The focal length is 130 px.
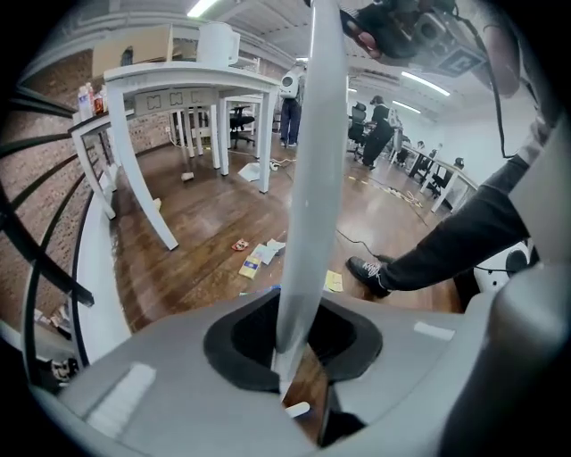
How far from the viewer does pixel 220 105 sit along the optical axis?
789 millimetres

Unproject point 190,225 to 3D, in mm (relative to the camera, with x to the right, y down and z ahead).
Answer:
(-569, 8, 705)

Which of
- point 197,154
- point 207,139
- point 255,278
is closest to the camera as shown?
point 255,278

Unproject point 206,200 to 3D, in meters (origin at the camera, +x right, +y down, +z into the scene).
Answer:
(-0.580, -0.173, 0.893)

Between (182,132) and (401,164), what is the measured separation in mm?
6635

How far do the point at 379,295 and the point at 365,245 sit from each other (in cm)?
33.1

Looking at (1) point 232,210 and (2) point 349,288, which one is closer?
(2) point 349,288

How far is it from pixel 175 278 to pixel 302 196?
2.289 feet

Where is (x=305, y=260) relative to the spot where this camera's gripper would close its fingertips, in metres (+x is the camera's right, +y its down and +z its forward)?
(0.002, -0.036, -0.046)

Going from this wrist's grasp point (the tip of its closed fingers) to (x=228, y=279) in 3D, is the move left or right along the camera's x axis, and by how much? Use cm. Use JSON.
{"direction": "left", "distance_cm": 25.1}

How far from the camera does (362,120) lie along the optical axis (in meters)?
2.205

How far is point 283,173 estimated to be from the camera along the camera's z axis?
54.46 inches

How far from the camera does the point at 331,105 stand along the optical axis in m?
0.052

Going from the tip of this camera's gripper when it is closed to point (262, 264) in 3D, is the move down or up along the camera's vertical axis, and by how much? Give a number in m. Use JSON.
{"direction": "down", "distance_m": 0.133}

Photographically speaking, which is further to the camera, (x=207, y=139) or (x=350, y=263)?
(x=207, y=139)

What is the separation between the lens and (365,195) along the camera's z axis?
1315 mm

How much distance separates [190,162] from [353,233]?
1.976 metres

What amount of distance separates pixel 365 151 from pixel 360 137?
314 millimetres

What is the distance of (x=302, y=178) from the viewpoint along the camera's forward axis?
5.9 centimetres

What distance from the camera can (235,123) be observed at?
1.777 meters

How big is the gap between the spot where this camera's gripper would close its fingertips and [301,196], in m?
0.082

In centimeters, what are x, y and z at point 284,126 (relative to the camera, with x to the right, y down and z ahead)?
(-3.3, -182.5, 218.6)

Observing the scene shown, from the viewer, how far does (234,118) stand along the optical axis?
1725 mm

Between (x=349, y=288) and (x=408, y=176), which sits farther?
(x=408, y=176)

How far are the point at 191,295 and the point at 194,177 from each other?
115.0cm

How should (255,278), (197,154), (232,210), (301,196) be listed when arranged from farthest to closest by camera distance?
1. (197,154)
2. (232,210)
3. (255,278)
4. (301,196)

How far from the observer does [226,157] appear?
1102 mm
